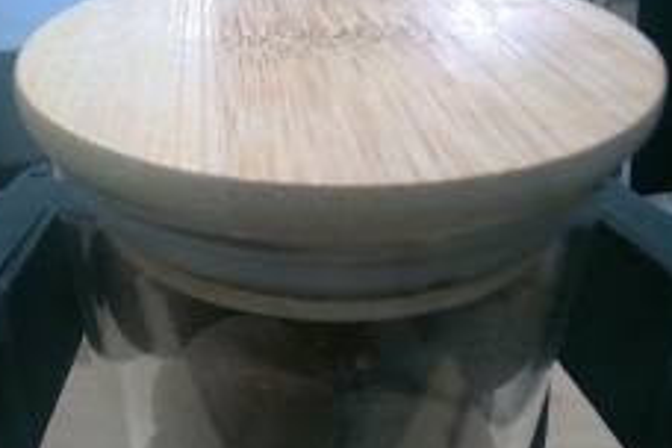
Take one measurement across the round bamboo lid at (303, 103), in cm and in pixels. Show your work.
Physical size ≈ 5.9 cm
Opposite edges: (19, 103), (658, 103)
Size in the image = 658 - 19 = 639 px
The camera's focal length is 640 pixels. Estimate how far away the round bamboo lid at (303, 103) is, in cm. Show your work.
Distance from the camera = focal length × physical size / size in the image = 640 × 5.9 / 639 = 5.9 cm
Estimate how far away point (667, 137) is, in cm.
135.9
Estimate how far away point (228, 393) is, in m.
0.066
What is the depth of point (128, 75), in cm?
6.6
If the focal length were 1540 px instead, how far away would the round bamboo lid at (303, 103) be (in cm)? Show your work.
Distance from the camera = focal length × physical size / size in the image = 1540 × 5.9 / 639 = 14.2 cm
